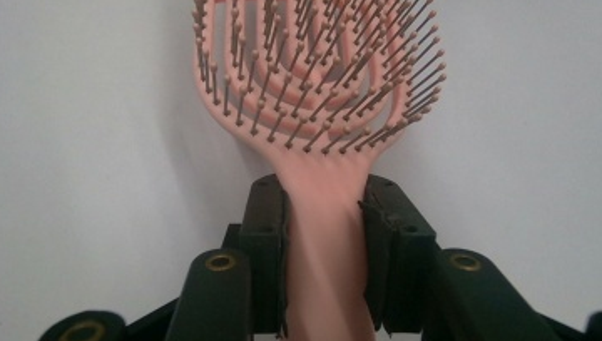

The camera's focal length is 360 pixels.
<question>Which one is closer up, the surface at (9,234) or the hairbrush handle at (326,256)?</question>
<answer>The hairbrush handle at (326,256) is the nearer one.</answer>
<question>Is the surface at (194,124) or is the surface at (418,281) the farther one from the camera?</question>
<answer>I'd go with the surface at (194,124).</answer>
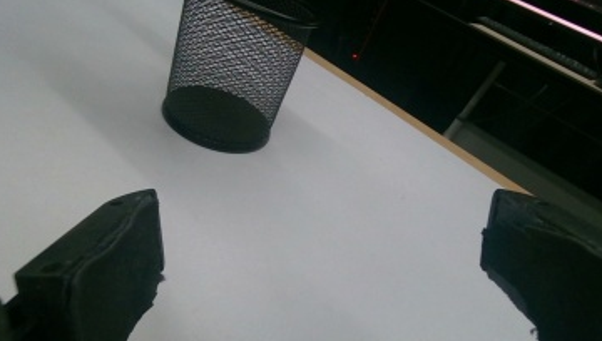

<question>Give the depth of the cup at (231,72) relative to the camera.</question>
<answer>222 mm from the camera.</answer>
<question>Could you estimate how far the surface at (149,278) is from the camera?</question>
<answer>I'd estimate 82 mm.</answer>
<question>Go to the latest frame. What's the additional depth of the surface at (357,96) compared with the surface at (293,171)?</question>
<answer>Roughly 191 mm.</answer>
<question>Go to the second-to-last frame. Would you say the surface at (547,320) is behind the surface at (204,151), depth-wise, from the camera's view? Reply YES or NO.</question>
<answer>NO.</answer>
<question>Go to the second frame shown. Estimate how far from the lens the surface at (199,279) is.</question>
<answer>The surface at (199,279) sits about 165 mm away.</answer>
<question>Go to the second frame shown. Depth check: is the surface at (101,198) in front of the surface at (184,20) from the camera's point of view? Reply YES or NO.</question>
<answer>YES.</answer>
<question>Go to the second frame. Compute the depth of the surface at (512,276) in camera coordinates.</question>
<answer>Maybe 79 mm.</answer>
